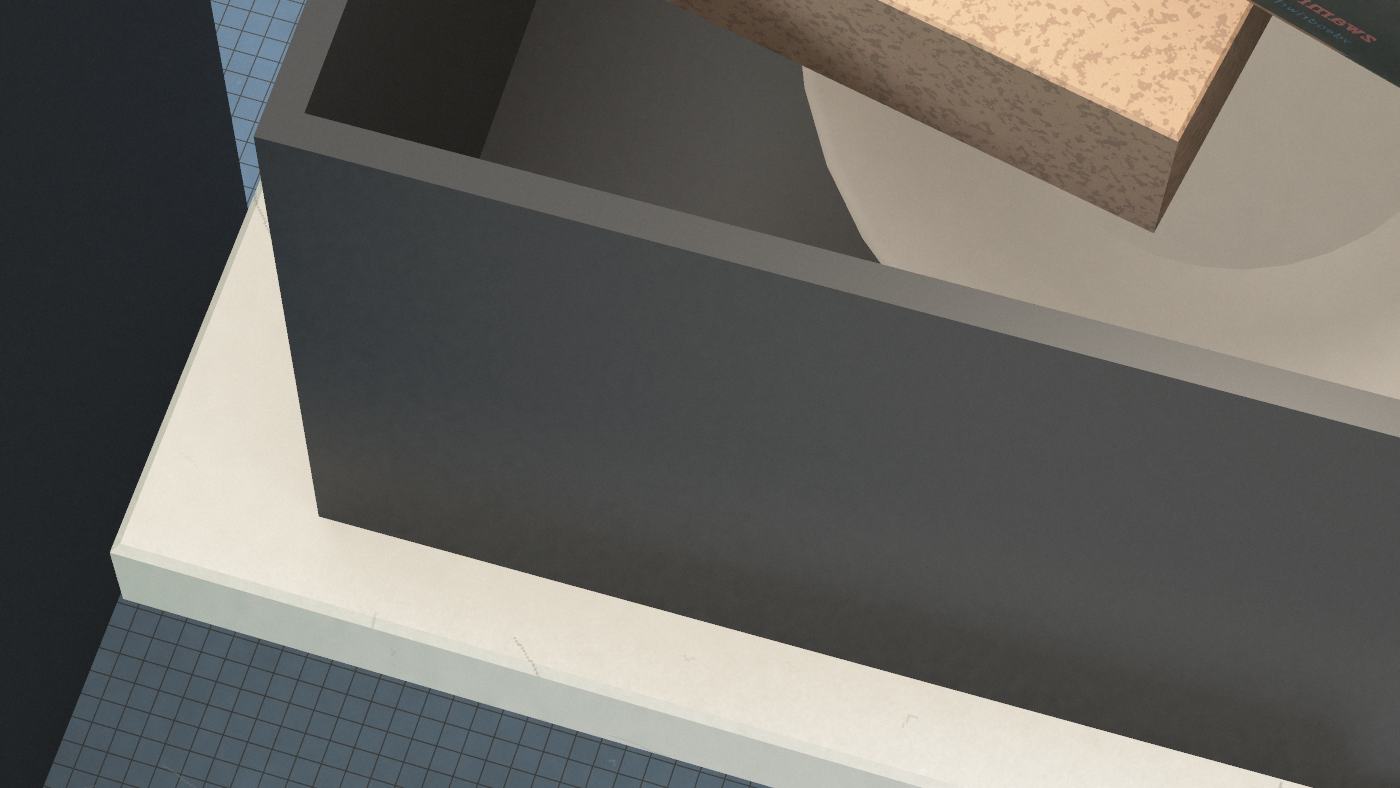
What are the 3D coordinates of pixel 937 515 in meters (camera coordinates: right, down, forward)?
(0.047, 0.024, 0.803)

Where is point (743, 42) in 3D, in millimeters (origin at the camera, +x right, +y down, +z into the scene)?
(10, -83, 947)

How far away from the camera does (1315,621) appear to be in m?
0.797

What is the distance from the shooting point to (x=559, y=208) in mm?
737

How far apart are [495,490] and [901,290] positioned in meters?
0.153

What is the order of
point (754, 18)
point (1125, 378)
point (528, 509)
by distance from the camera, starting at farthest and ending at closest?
point (528, 509)
point (754, 18)
point (1125, 378)

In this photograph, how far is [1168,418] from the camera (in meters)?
0.738

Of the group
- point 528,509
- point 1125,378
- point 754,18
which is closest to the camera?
point 1125,378

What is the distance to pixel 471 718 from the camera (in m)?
1.889

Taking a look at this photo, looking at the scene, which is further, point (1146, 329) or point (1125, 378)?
point (1146, 329)

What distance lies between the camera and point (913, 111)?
0.806 m

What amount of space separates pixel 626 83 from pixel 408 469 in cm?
13.0

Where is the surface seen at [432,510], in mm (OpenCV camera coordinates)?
(-58, 25, 874)

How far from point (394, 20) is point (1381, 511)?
0.217m

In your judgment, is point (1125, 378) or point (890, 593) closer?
point (1125, 378)

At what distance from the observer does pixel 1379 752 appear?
33.23 inches

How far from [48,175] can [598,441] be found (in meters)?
0.836

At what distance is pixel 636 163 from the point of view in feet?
3.060

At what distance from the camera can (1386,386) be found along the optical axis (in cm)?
86.1

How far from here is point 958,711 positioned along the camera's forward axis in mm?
877

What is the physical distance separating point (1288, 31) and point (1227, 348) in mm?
71

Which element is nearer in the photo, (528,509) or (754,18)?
(754,18)

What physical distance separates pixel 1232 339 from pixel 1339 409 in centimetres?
14.7
